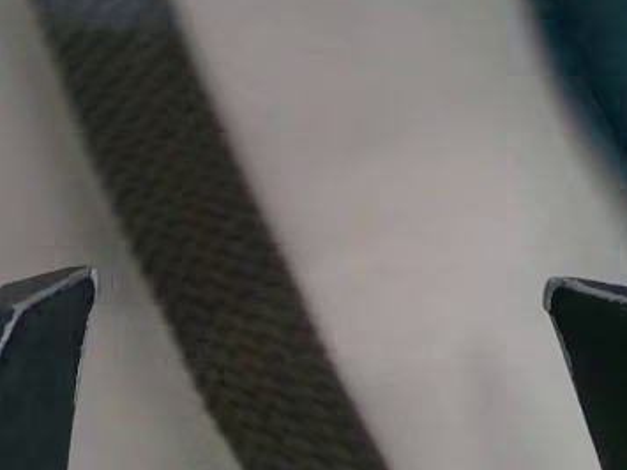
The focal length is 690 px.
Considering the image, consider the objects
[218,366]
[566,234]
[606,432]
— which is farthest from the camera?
[566,234]

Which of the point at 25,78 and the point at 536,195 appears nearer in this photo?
the point at 25,78

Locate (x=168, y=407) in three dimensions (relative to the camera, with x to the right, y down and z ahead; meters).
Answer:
(-0.026, 0.031, 0.123)

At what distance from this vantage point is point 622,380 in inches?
3.40

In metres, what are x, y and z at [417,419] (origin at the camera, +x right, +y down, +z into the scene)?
(0.020, 0.036, 0.138)

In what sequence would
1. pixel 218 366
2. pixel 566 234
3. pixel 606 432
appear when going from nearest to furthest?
pixel 606 432
pixel 218 366
pixel 566 234

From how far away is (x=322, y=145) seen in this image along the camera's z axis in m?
0.152

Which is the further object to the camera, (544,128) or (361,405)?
(544,128)

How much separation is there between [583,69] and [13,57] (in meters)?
0.140

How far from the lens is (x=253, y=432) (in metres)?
0.119

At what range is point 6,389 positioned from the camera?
0.223 ft

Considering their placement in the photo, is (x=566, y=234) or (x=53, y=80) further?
(x=566, y=234)

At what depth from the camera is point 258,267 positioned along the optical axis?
0.134m

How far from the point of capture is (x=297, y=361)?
5.01 inches

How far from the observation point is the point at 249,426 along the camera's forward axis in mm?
120

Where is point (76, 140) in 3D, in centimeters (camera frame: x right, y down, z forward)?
(-4.7, -1.9, 13.5)

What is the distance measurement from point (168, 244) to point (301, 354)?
3.2cm

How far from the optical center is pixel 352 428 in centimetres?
12.2

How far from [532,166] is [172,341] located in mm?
97

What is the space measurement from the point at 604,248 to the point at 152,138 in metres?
0.111

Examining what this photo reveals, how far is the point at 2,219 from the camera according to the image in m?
0.126

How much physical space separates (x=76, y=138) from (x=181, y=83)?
0.024 meters

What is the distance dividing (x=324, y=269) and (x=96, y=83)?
0.060m
